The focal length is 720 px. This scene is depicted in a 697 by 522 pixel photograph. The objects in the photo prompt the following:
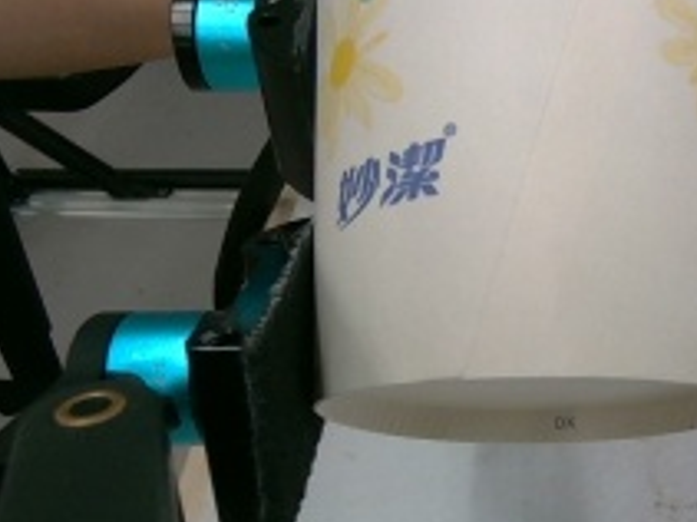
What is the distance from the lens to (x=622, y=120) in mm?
71

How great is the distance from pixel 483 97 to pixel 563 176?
0.037ft

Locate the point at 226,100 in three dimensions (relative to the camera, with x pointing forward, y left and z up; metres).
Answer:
(2.060, 0.317, 0.431)

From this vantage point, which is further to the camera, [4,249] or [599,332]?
[4,249]

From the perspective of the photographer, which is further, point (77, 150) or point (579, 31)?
point (77, 150)

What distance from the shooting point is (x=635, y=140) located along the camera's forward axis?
0.071 meters

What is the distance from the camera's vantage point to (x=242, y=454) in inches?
3.11

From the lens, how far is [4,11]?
363mm

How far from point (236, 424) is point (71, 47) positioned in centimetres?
34.2

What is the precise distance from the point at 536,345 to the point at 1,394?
61.0cm

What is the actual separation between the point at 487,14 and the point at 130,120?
2.071 m

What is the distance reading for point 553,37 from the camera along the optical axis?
2.84 inches

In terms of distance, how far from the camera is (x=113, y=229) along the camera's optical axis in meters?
1.601

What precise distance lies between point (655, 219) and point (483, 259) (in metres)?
0.018

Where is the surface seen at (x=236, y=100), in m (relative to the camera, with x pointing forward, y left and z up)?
(2.055, 0.290, 0.431)

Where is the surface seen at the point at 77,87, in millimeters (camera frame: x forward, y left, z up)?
(444, 150, 97)

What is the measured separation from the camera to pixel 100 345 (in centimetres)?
8.7

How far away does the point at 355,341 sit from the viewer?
0.268 feet

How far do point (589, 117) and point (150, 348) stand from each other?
5.5cm

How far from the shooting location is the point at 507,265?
0.232 ft

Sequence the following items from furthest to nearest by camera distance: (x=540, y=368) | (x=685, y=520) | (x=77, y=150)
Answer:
(x=77, y=150) > (x=685, y=520) > (x=540, y=368)

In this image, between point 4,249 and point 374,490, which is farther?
point 4,249

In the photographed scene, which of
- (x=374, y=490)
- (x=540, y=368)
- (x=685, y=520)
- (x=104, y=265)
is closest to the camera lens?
(x=540, y=368)
